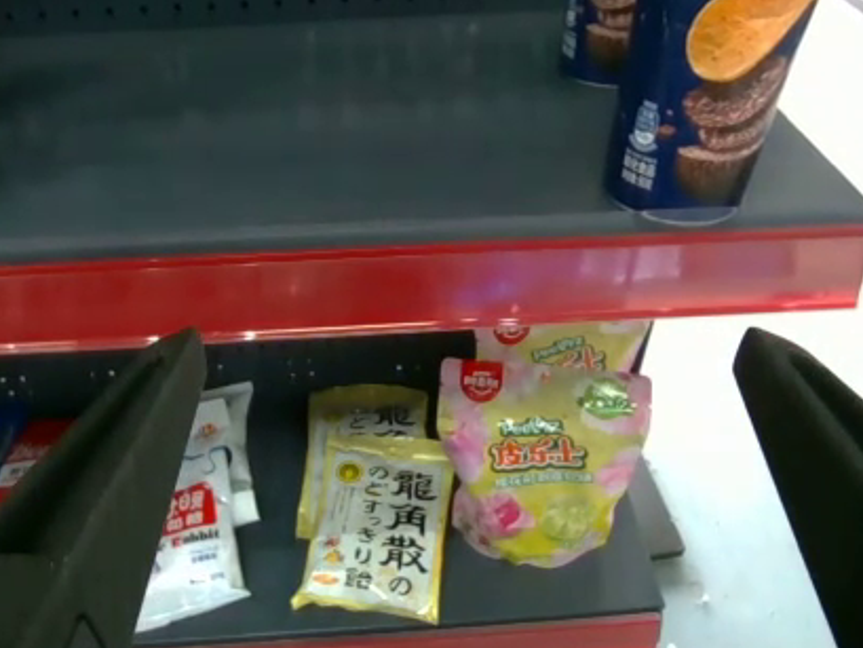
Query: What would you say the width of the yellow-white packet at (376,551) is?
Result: 12.4 cm
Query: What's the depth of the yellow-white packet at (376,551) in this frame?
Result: 66.5 cm
